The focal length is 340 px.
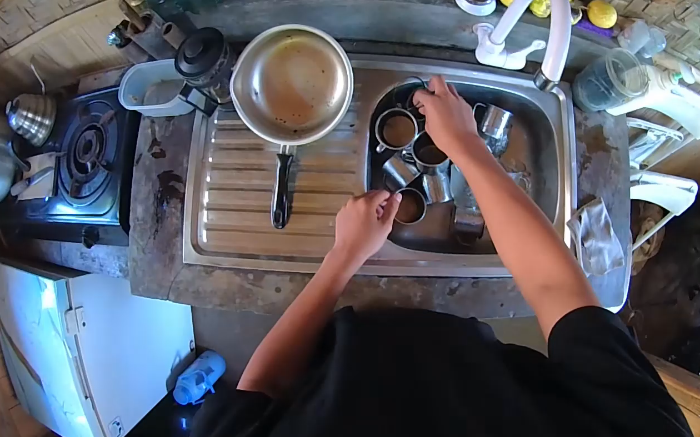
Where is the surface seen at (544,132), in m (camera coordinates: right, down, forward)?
(0.386, -0.175, 0.592)

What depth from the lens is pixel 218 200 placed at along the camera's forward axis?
1.925 ft

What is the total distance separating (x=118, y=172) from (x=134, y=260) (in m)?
0.186

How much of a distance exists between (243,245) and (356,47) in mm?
418

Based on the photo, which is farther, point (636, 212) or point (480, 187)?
point (636, 212)

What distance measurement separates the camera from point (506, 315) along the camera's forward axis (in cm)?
55.9

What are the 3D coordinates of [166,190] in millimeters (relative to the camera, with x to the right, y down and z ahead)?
(-358, -53, 594)

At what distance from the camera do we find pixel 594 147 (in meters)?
0.554

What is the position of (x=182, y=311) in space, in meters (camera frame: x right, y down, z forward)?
(-0.732, 0.394, 1.309)

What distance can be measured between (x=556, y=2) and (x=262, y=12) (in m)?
0.458

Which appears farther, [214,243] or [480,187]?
[214,243]

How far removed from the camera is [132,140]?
0.593 meters

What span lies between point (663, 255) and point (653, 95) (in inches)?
56.10

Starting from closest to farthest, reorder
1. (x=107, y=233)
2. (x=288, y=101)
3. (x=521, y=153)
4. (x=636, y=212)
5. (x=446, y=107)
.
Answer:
(x=446, y=107), (x=288, y=101), (x=521, y=153), (x=107, y=233), (x=636, y=212)

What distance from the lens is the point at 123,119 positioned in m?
0.595

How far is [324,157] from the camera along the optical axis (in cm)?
60.4

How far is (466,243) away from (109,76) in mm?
935

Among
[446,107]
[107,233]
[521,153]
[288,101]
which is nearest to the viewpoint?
[446,107]

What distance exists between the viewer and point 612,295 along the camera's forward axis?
1.798 ft

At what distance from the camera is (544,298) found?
12.29 inches

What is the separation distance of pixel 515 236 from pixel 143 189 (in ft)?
2.142

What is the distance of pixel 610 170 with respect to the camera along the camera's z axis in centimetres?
55.0

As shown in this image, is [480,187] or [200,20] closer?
[480,187]
